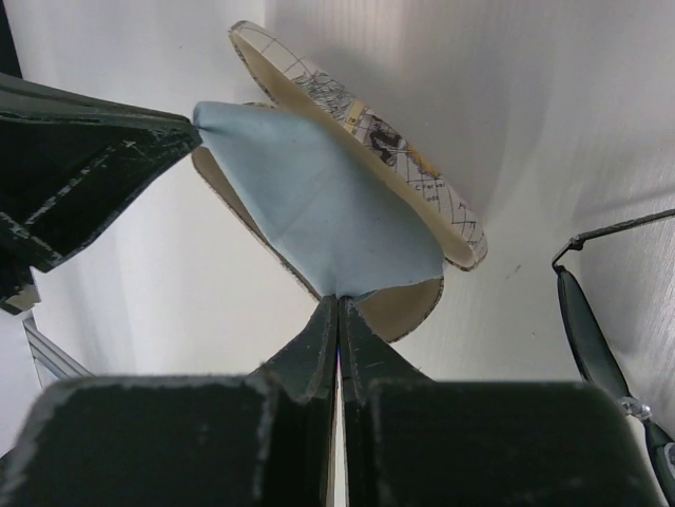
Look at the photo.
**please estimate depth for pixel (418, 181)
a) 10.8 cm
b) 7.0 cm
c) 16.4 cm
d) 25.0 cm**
c

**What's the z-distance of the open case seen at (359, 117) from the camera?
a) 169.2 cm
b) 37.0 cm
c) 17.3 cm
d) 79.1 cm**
c

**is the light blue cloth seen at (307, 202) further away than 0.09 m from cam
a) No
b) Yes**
b

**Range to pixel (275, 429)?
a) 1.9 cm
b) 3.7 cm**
b

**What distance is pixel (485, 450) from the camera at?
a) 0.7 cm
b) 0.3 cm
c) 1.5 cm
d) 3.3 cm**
d

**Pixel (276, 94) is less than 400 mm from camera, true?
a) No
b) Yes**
b

